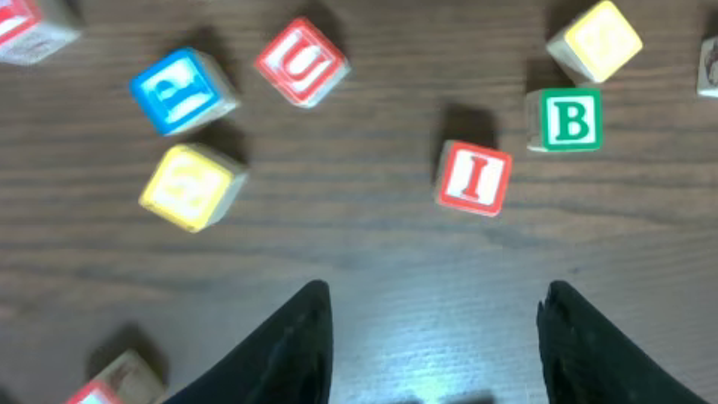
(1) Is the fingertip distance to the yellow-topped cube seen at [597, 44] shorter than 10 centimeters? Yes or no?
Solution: No
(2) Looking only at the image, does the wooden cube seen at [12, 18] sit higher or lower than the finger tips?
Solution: Higher
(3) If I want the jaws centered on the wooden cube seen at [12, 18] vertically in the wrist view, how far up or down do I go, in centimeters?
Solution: Up by 2.3 centimeters
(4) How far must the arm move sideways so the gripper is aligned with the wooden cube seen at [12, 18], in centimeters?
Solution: Left by 18.6 centimeters
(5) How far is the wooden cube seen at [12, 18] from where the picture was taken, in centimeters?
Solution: 21.6 centimeters
